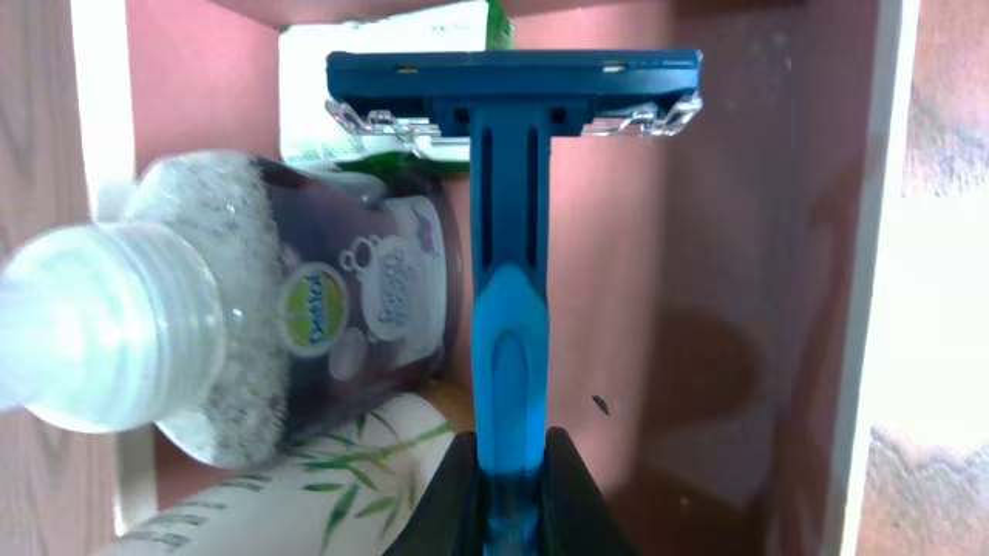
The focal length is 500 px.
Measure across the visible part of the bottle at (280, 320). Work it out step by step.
Actual size ≈ 12.6 cm
Edges: (11, 262), (443, 356)
Apparent size = √((443 − 11)² + (356 − 262)²) = 442 px
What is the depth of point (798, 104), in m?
0.150
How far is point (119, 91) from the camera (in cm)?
14.6
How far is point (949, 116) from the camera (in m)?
0.138
